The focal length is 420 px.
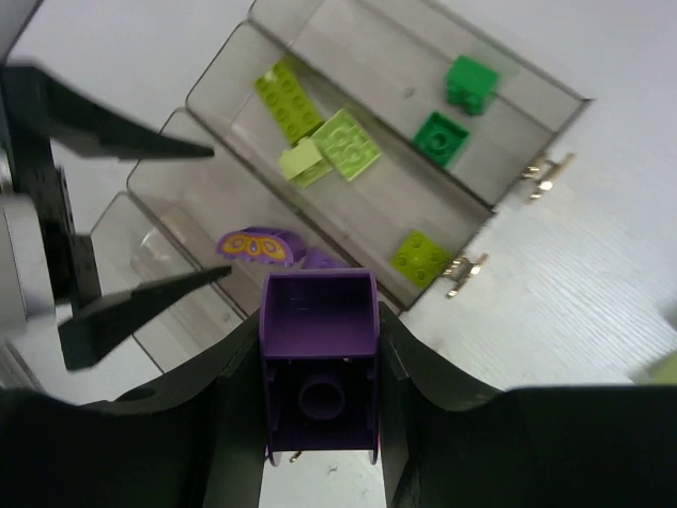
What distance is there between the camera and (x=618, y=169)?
279 millimetres

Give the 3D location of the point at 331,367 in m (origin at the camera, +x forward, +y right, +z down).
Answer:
(0.121, -0.002, 0.032)

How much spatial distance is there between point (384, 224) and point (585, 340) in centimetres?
16.0

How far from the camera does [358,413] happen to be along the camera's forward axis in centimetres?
12.6

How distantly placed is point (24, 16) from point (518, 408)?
69.7cm

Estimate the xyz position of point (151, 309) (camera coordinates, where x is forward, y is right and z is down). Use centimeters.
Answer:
(21.9, -9.7, 2.9)

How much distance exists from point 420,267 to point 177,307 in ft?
0.725

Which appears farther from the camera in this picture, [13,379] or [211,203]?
[13,379]

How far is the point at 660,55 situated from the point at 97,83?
1.554ft

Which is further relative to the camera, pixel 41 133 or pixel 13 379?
pixel 13 379

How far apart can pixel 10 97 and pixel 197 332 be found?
0.797 ft

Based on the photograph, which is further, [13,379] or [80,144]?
[13,379]

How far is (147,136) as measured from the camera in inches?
8.99

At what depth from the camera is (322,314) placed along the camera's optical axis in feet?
0.422

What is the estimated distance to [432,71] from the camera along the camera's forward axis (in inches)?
12.53

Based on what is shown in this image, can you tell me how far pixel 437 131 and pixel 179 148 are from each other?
17.2 cm

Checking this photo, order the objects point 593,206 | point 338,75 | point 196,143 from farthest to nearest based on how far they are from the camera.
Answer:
1. point 338,75
2. point 593,206
3. point 196,143

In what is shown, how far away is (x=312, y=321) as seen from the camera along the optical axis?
0.125 m

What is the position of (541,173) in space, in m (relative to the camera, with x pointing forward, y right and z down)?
(0.258, 0.125, -0.049)

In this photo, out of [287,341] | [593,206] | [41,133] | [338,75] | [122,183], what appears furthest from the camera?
[122,183]

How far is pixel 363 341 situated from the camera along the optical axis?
0.380ft

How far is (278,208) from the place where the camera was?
1.149 ft

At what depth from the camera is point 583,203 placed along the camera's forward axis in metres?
0.284
